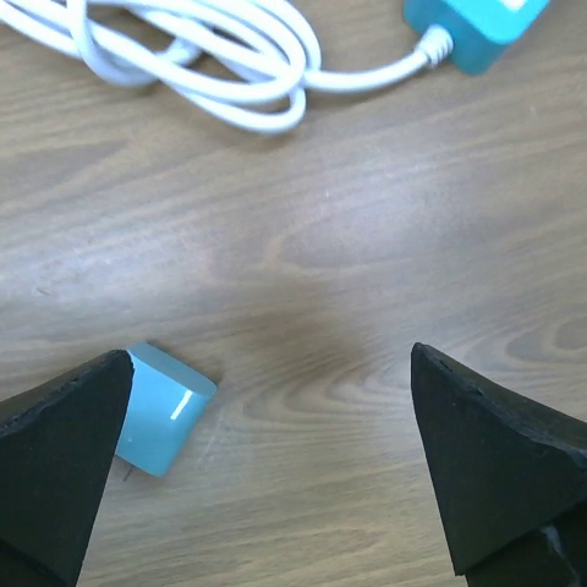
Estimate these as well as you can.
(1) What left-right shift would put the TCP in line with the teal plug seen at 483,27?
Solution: 8.4 centimetres right
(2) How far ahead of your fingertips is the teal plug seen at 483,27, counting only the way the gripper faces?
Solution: 12.3 centimetres
